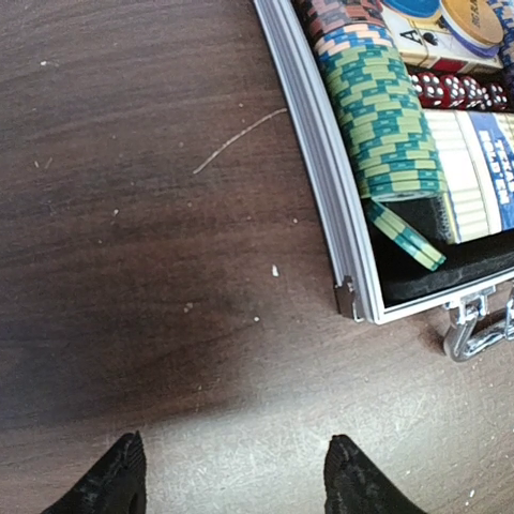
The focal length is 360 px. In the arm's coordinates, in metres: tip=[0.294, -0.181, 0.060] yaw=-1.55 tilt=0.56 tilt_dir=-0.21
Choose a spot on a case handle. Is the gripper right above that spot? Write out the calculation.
Case handle: pixel (463, 347)
Where the gripper would land: (216, 408)
Error right in the image ≈ 0.116 m
Error up in the image ≈ 0.021 m
Image right, in the arm's axes = (cos(yaw), sin(yaw)) = (cos(-1.55), sin(-1.55)) = (0.021, -1.000)
Image up, in the arm's axes = (-sin(yaw), cos(yaw)) = (1.000, 0.021)
Move = error right × image right + error up × image up = 0.116 × (0.021, -1.000) + 0.021 × (1.000, 0.021) = (0.023, -0.116) m
New position = tip + move = (0.294, -0.181) + (0.023, -0.116) = (0.317, -0.297) m
Distance to move = √(0.023² + (-0.116)²) = 0.118 m
Lined up (within 0.02 m)? 0.118 ≥ 0.02, so no
